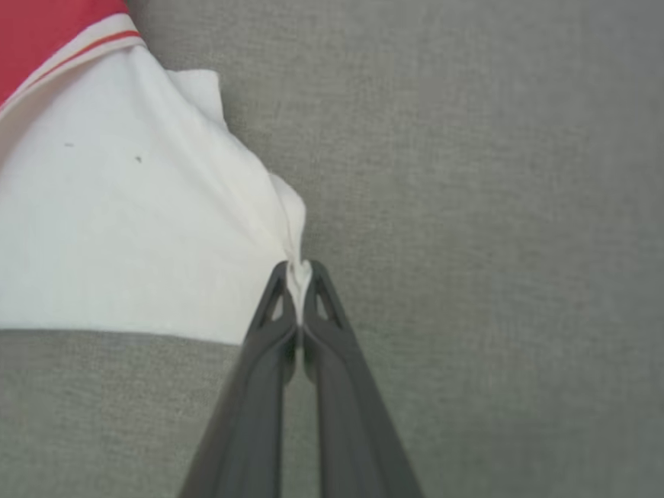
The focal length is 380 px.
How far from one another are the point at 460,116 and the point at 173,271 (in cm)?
15.6

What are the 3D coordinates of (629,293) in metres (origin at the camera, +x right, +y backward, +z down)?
(0.137, -0.181, 0.020)

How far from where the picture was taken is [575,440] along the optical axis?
0.161m

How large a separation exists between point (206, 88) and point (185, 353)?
11.5 centimetres

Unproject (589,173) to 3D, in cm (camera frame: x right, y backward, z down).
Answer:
(12.8, -19.5, -3.8)

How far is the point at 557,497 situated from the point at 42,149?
26.1cm

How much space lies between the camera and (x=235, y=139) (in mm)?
144

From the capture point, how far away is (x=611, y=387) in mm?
168

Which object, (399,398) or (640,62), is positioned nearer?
(399,398)

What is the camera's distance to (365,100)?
18.6 cm

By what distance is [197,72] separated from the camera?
0.524 ft

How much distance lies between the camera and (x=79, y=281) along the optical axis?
140 millimetres

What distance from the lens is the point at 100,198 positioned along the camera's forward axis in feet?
0.475

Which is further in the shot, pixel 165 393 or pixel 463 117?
pixel 463 117

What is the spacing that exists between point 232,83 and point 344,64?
0.189 ft

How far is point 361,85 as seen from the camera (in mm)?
188

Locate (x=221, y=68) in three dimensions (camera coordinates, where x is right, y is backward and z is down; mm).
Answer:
(-55, -180, -90)

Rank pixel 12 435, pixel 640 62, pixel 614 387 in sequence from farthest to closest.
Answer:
pixel 640 62, pixel 614 387, pixel 12 435

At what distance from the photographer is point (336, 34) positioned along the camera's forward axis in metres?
0.195

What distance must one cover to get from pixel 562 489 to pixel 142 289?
0.189 m

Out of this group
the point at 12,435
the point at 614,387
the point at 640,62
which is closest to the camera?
the point at 12,435

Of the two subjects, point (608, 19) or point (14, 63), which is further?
point (608, 19)

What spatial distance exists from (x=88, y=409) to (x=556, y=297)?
8.12 inches
